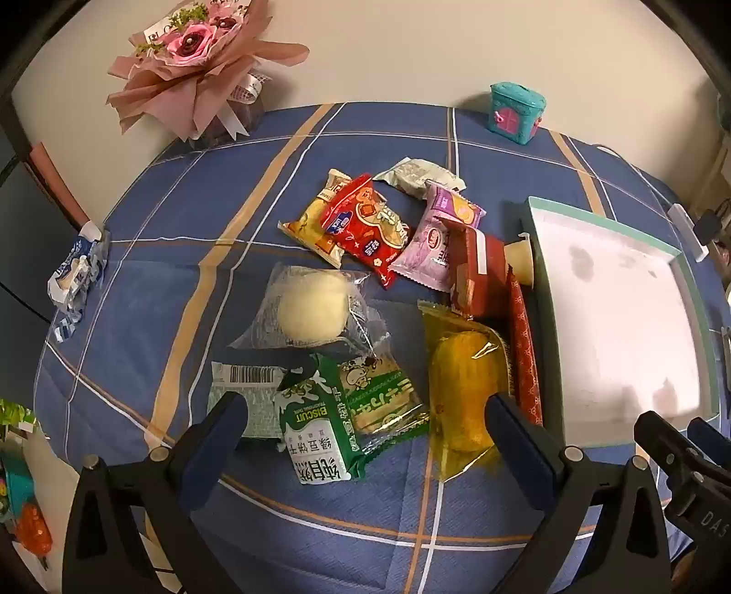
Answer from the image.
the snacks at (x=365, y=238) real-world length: 7.1 centimetres
